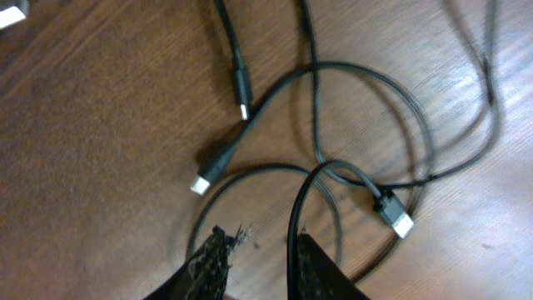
What's the camera's distance to the small plug at x=389, y=207, in mm? approx. 155 mm
Ignore everything else; how wide is the small plug at x=389, y=207, in mm? approx. 15 mm
